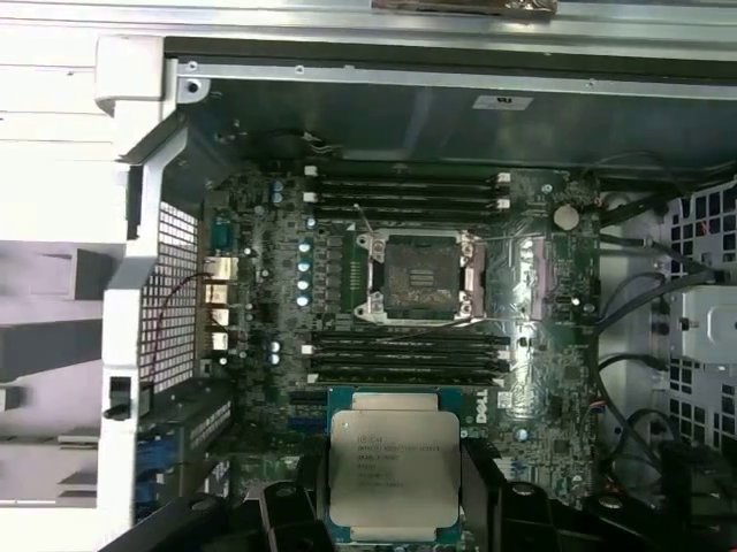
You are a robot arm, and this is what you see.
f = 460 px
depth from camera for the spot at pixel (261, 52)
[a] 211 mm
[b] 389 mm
a
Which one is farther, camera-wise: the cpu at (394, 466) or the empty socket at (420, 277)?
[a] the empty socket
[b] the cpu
a
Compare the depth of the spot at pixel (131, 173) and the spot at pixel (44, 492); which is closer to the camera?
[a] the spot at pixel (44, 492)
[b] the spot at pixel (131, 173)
b
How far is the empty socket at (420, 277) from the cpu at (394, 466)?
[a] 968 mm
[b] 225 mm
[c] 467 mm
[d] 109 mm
b
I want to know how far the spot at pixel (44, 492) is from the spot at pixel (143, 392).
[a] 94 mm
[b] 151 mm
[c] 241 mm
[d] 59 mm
c
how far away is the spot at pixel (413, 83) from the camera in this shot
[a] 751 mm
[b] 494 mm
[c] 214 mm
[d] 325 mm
c
